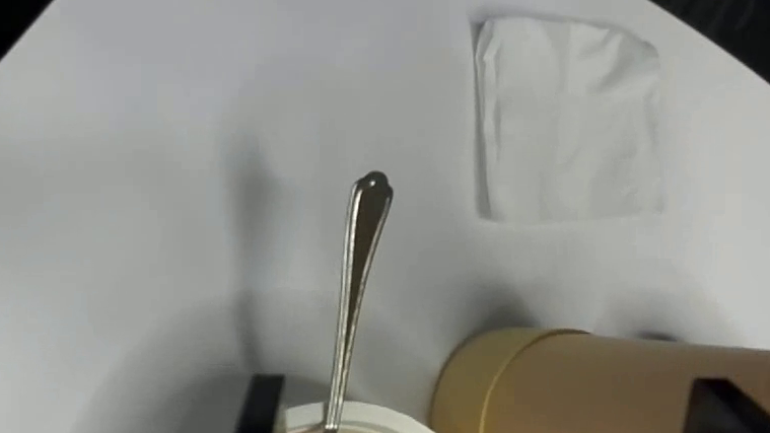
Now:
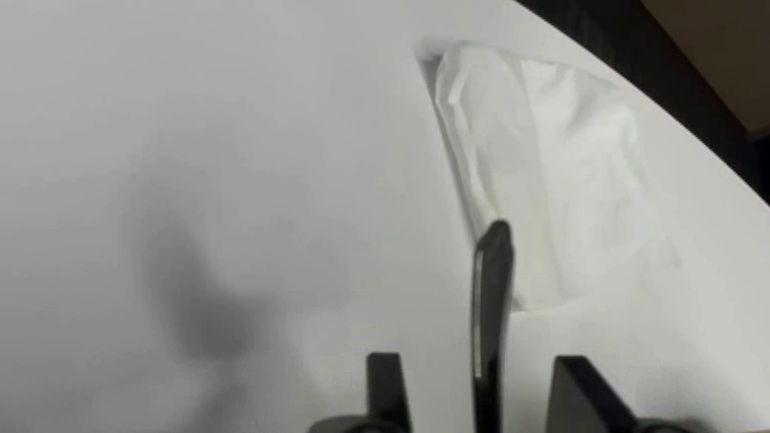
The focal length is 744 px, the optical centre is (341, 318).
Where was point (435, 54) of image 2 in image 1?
[483, 20]
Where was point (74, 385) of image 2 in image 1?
[174, 212]
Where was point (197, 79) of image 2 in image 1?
[284, 37]
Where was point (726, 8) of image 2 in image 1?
out of view
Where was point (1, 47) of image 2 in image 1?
[167, 16]
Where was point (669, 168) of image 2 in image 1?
[724, 126]
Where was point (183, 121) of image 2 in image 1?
[269, 64]
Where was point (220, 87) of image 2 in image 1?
[300, 42]
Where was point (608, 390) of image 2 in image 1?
on the gripper
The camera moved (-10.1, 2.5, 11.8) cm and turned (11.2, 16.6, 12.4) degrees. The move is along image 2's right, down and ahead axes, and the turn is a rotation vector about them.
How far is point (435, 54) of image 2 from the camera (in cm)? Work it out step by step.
Match in image 1: (483, 20)
Lens distortion: small
With the camera's turn undone = (483, 20) rotated by (-11.2, -16.6, -12.4) degrees = (216, 179)
Disparity in x = 216 − 435 = -219 px
Pixels from centre = 216 − 341 = -125 px
Depth = (focal length × move right − pixels from centre × move ahead) / disparity = (744 × (-10.1) − (-125) × 11.8) / (-219) = (-7514.4 − (-1475)) / (-219) = -6039.4 / (-219) = 27.6 cm
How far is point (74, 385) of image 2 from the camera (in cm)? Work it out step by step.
Match in image 1: (174, 212)
Lens distortion: small
With the camera's turn undone = (174, 212) rotated by (-11.2, -16.6, -12.4) degrees = (-79, 422)
Disparity in x = -79 − 74 = -153 px
Pixels from centre = -79 − 341 = -420 px
Depth = (focal length × move right − pixels from centre × move ahead) / disparity = (744 × (-10.1) − (-420) × 11.8) / (-153) = (-7514.4 − (-4956)) / (-153) = -2558.4 / (-153) = 16.7 cm
